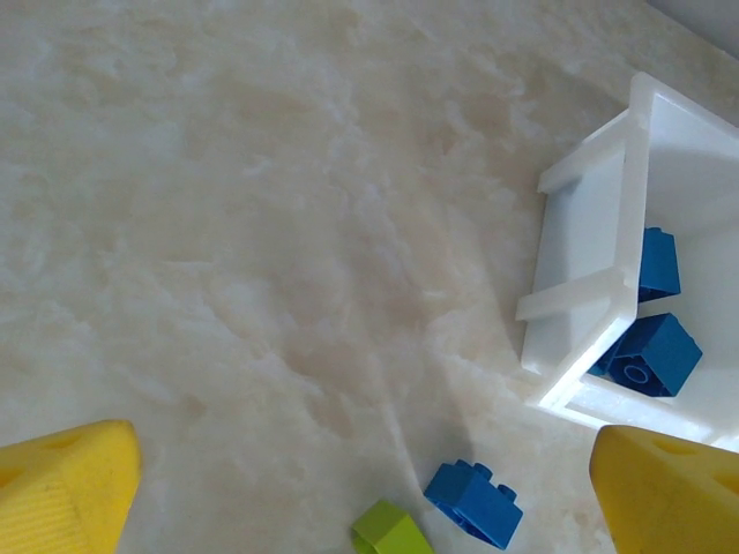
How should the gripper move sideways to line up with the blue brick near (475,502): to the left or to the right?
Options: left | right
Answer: right
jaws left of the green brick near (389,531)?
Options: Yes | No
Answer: Yes
